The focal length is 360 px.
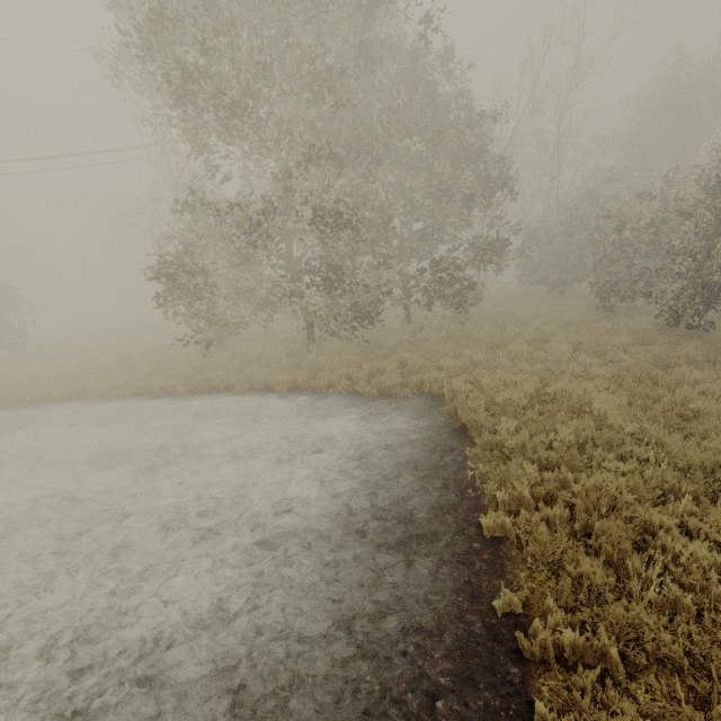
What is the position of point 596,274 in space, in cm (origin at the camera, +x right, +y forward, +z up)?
(1117, 1706, 408)

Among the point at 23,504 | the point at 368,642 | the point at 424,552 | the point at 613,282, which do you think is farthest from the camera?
the point at 613,282

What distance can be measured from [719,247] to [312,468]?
1235 cm

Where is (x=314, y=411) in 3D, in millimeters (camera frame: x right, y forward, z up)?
(-1296, 10242, -1456)

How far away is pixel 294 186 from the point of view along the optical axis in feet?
32.0

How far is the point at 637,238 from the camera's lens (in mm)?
14344

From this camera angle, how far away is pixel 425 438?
7930 millimetres

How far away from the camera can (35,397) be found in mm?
13750

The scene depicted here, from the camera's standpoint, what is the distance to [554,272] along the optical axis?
23031mm

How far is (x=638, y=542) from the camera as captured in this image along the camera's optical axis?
4629 mm

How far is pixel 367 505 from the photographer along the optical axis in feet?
19.8

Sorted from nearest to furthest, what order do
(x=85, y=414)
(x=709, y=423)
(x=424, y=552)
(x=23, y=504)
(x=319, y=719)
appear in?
(x=319, y=719)
(x=424, y=552)
(x=709, y=423)
(x=23, y=504)
(x=85, y=414)

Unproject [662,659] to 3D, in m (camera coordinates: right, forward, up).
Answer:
(2.80, 3.34, -2.77)

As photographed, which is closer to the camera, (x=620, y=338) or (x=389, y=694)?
(x=389, y=694)

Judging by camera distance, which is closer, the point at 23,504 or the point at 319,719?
the point at 319,719

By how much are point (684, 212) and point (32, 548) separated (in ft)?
60.0

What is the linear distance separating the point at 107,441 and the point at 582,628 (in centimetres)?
1153

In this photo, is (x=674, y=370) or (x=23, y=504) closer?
(x=23, y=504)

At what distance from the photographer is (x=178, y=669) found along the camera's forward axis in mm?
3854

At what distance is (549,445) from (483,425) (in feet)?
4.10

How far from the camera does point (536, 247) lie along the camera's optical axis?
71.2 ft

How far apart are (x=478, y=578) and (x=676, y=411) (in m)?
5.38
